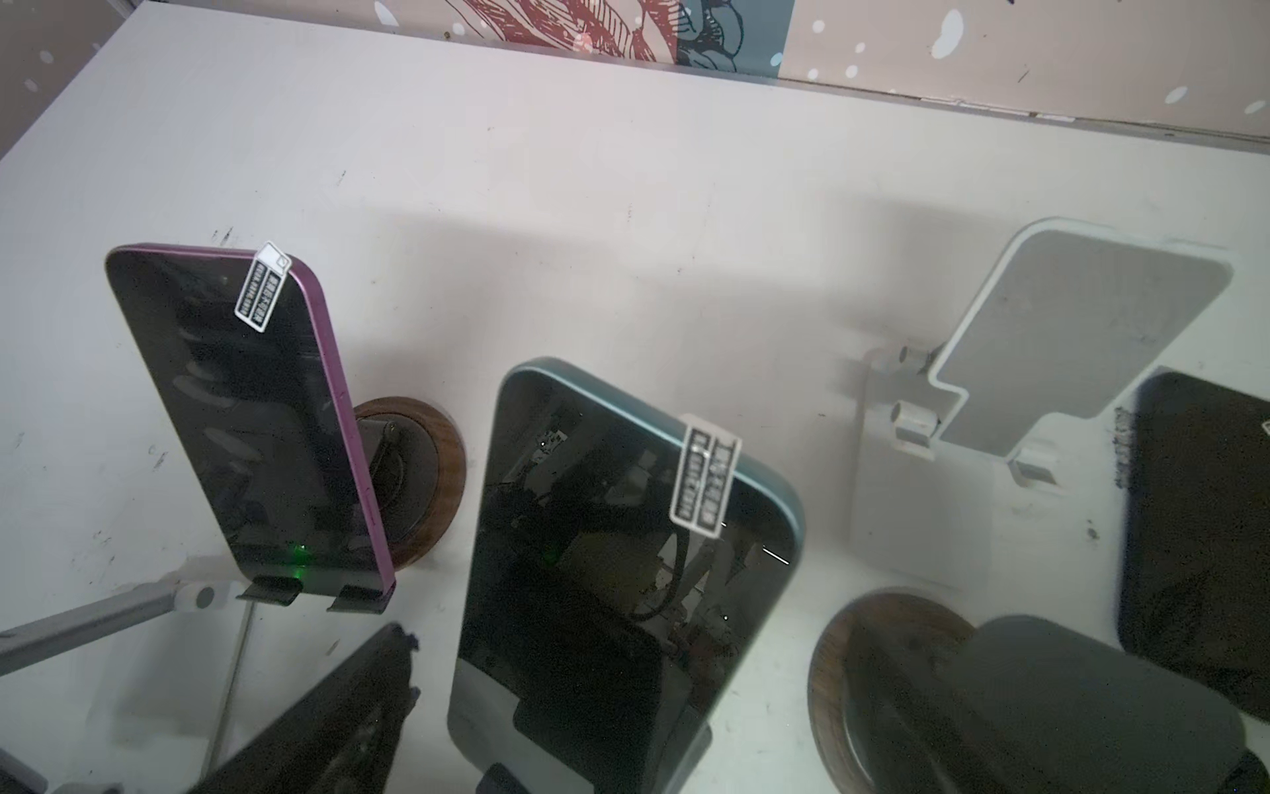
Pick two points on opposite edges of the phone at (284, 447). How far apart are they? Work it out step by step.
Actual span ≈ 13.8 cm
Edge pixels: (198, 247), (345, 586)
Span in the image = √((345 - 198)² + (586 - 247)²) = 369 px
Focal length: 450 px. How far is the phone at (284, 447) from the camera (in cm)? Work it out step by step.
Depth = focal length × actual span / span in the image = 450 × 13.8 / 369 = 16.8 cm
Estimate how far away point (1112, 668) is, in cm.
12.3
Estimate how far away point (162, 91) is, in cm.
38.0
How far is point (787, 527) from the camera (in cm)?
10.0
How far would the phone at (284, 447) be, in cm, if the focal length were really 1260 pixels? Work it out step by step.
Depth = focal length × actual span / span in the image = 1260 × 13.8 / 369 = 47.1 cm
